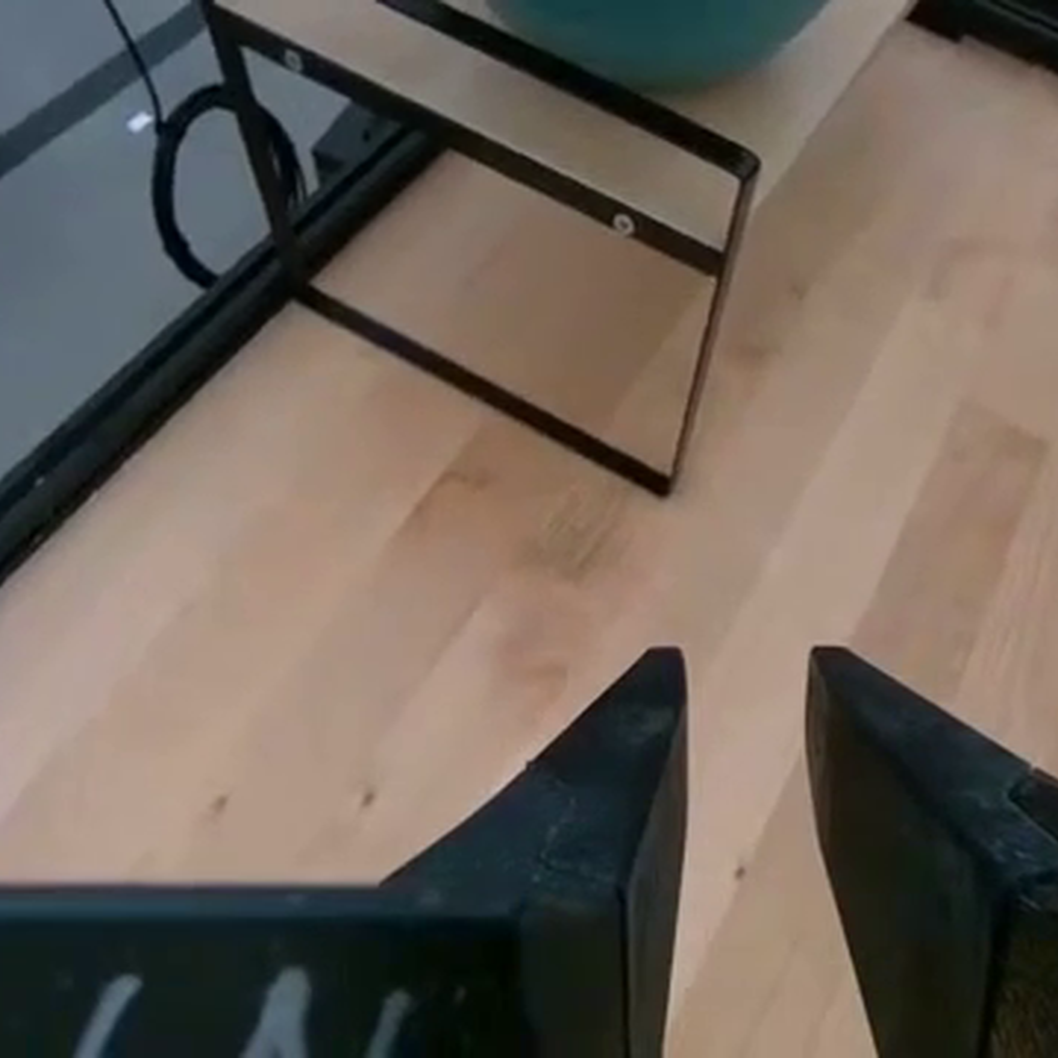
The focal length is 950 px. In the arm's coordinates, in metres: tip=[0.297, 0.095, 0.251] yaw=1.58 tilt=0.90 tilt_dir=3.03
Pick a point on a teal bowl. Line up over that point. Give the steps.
Teal bowl: pixel (665, 45)
Where the gripper would land: (595, 975)
Gap right in the image: about -0.002 m
Gap up in the image: about 0.233 m
Image right, in the arm's axes = (cos(yaw), sin(yaw)) = (cos(1.58), sin(1.58)) = (-0.009, 1.000)
Image up, in the arm's axes = (-sin(yaw), cos(yaw)) = (-1.000, -0.009)
Move = gap right * image right + gap up * image up = -0.002 * (-0.009, 1.000) + 0.233 * (-1.000, -0.009) = (-0.233, -0.004) m
Goal = tip + move = (0.297, 0.095) + (-0.233, -0.004) = (0.064, 0.091) m
Length of the move = sqrt((-0.233)^2 + (-0.004)^2) = 0.233 m
Lined up before the move (within 0.02 m)? 0.233 >= 0.02, so no
